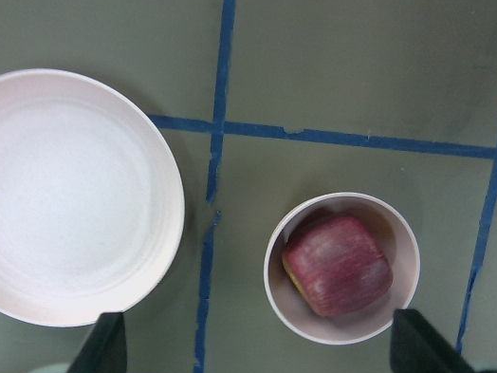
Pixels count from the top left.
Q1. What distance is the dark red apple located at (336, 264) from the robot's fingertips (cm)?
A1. 17.2 cm.

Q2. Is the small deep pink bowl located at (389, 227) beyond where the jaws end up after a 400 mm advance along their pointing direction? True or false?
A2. False.

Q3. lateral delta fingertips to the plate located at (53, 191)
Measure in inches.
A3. Left 6.1 in.

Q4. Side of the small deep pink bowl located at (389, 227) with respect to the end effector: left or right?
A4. Right.

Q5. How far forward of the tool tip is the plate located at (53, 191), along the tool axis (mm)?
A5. 205 mm.

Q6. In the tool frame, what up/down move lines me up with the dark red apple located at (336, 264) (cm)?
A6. Down 2.8 cm.

